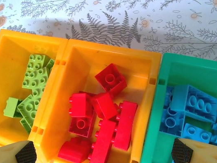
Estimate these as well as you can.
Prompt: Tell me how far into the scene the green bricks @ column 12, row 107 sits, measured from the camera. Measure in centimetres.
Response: 25.4 centimetres.

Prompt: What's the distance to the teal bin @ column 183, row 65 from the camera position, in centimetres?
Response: 17.8 centimetres.

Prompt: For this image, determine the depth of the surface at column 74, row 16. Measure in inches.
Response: 12.5 inches.

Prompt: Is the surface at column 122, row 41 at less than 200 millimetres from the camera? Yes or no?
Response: No.

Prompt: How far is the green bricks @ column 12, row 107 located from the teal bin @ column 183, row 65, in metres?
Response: 0.258 metres.

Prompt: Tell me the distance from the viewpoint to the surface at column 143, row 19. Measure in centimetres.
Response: 28.7 centimetres.

